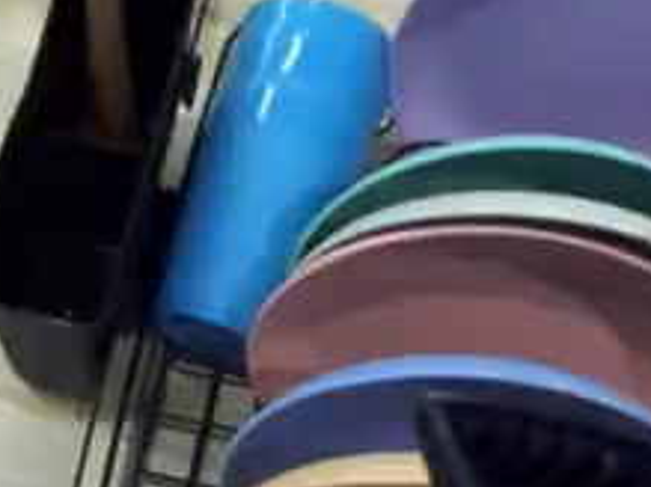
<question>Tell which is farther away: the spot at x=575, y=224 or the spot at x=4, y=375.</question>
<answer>the spot at x=4, y=375</answer>
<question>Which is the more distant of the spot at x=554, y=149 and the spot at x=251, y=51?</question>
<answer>the spot at x=251, y=51</answer>
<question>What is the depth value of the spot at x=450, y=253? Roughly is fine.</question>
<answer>around 16 inches</answer>
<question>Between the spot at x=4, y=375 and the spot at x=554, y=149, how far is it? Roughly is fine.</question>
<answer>around 10 inches</answer>
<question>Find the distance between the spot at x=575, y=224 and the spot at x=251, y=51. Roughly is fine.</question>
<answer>around 7 inches</answer>
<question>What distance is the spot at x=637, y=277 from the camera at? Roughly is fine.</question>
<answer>around 15 inches</answer>
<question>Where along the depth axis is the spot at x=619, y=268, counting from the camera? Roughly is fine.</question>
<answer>around 15 inches</answer>
